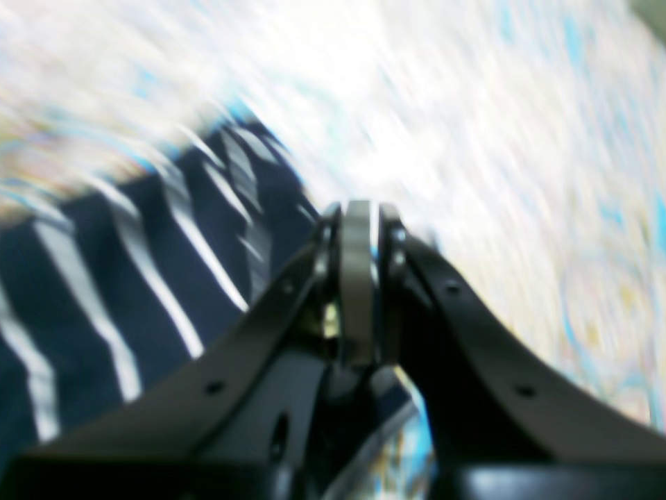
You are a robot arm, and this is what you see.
<question>Work out how far the spot at (306, 346) is from the camera's viewpoint.</question>
<answer>About 8.3 cm from the camera.</answer>
<question>The spot at (489, 51) is how far from the camera?</question>
<answer>Roughly 32.8 cm from the viewpoint.</answer>
<question>What is the distance between the camera and the spot at (354, 460)?</question>
<answer>Close to 21.2 cm.</answer>
<question>the depth at the spot at (617, 320)?</question>
<answer>26.5 cm from the camera.</answer>
<question>How far into the scene is the spot at (642, 357), counting from the camera?</question>
<answer>Roughly 25.8 cm.</answer>
